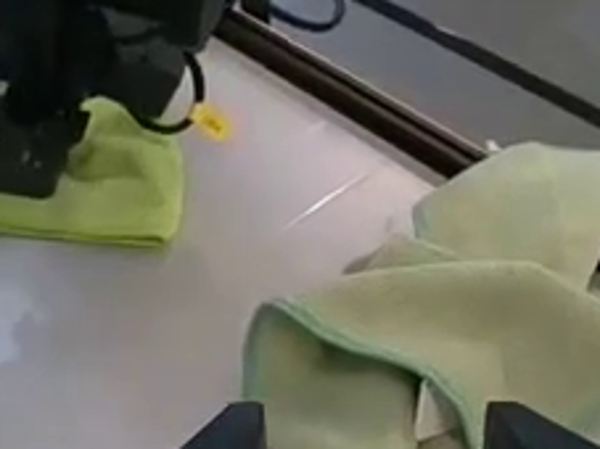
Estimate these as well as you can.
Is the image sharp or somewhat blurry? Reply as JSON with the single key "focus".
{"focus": "somewhat blurry"}
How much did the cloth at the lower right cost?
Can't tell from the photo.
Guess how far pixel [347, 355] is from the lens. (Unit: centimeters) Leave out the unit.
43.4
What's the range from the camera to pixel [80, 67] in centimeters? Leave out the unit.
48.6
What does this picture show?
A pale green cloth lies crumpled on a light, glossy surface, with a brighter yellow-green cloth at the left partly hidden by dark equipment that has a cable with a yellow tag.
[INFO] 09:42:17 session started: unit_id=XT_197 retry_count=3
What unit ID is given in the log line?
The unit ID is XT_197.
